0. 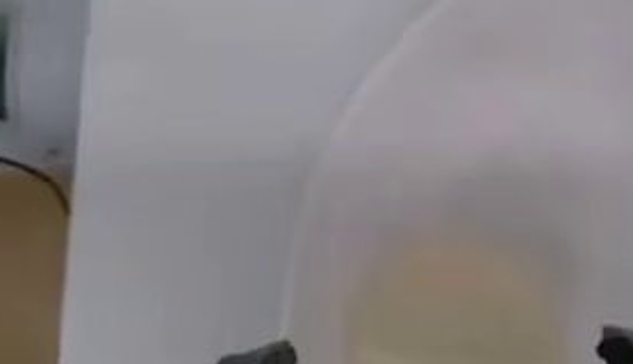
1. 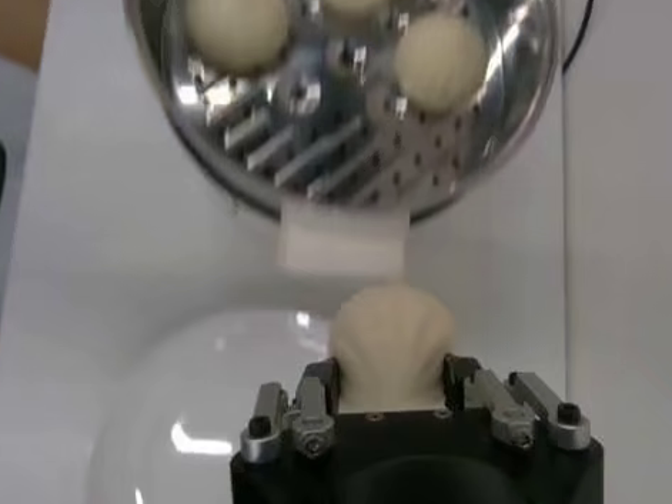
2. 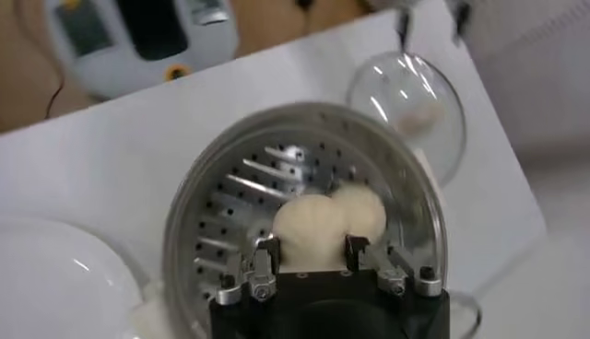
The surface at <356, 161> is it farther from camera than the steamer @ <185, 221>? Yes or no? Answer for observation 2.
Yes.

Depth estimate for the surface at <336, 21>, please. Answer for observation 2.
Roughly 148.8cm.

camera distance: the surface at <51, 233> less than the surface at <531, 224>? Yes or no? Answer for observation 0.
No.

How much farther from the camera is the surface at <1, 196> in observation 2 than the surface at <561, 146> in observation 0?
12.1cm.

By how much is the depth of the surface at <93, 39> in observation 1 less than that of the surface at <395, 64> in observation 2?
10.2cm.

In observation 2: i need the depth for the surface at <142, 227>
Roughly 44.5cm.

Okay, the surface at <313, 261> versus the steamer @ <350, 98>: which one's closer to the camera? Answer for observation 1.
The surface at <313, 261>.

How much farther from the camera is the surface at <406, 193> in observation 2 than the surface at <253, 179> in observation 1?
5.7cm.

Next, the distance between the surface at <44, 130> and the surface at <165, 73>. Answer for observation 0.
Roughly 65.6cm.

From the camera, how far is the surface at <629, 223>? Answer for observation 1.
Roughly 44.3cm.

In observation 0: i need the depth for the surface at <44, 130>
Roughly 92.0cm.

